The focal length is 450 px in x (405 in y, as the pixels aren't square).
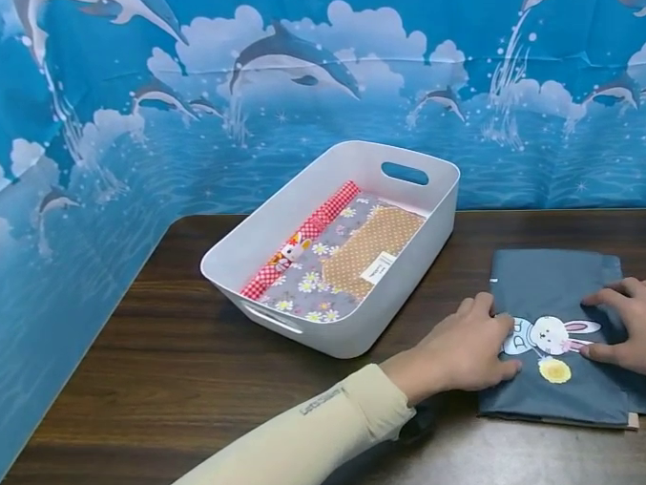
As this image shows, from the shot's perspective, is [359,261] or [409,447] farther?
[359,261]

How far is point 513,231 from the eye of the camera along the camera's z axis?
0.674 metres

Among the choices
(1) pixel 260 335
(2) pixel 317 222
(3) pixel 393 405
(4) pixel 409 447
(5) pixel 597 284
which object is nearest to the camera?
(3) pixel 393 405

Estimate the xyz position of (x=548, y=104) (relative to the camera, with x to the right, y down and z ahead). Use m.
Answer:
(0.289, -0.200, 0.535)

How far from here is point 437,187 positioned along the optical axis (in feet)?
2.071

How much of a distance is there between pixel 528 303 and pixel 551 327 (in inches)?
1.64

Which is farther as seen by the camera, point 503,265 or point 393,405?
point 503,265

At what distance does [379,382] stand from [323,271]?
27.2 cm

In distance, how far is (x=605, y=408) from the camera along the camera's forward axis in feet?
1.341

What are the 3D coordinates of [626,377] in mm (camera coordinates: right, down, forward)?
(316, 161, 431)

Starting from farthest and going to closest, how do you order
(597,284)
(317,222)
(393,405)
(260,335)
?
(317,222) → (260,335) → (597,284) → (393,405)

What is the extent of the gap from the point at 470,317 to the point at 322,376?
195mm

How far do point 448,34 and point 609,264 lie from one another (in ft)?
1.241

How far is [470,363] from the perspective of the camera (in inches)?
15.59

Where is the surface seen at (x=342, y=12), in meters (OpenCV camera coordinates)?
(0.021, -0.292, 0.517)

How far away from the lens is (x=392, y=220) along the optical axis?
653 mm

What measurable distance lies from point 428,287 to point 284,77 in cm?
35.0

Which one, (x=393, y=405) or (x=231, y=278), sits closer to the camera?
(x=393, y=405)

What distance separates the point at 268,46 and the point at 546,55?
335 millimetres

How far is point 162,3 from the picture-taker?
0.545 metres

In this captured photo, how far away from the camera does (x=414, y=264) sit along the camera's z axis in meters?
0.545

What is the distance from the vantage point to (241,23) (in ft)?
1.769

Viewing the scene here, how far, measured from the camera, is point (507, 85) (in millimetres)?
544
